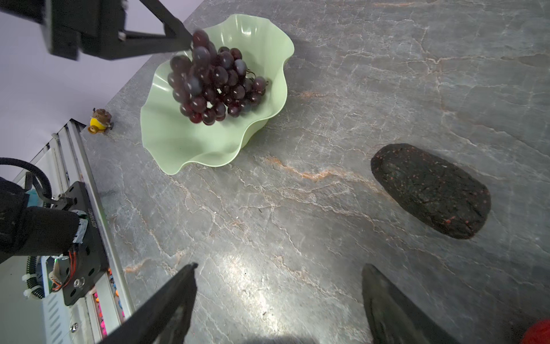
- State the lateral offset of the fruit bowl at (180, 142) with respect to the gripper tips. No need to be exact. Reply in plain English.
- To line the gripper up with the fruit bowl at (180, 142), it needs to move 14 centimeters to the left.
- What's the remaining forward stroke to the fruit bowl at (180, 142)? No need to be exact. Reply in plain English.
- The approach-axis offset between the TCP and the fruit bowl at (180, 142) is 20 centimeters.
